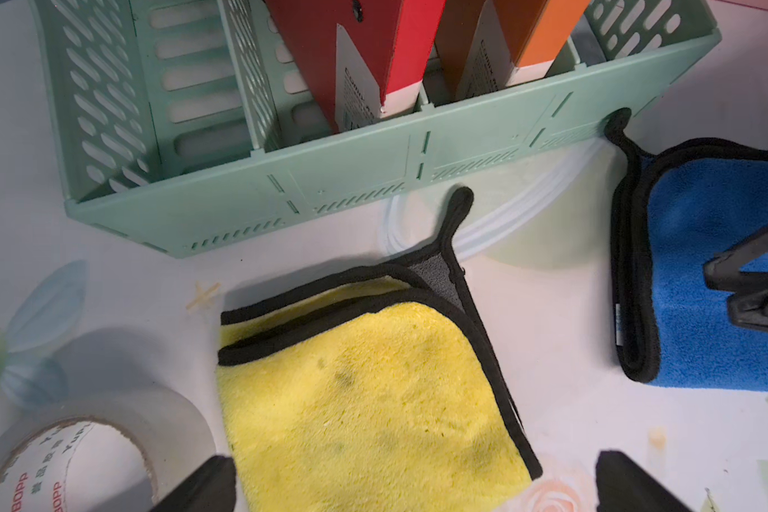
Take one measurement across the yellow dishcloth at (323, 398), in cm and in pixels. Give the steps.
Actual size ≈ 15.4 cm
Opposite edges: (224, 423), (494, 356)
Size in pixels = sqrt((494 - 224)^2 + (423 - 356)^2) = 278 px
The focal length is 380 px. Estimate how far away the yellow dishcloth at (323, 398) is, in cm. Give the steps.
Distance = focal length * actual size / size in pixels = 380 * 15.4 / 278 = 21.1 cm
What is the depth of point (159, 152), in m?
0.246
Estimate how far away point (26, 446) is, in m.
0.182
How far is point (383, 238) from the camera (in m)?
0.253
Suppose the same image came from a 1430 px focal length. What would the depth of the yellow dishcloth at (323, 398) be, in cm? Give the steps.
Distance = focal length * actual size / size in pixels = 1430 * 15.4 / 278 = 79.2 cm
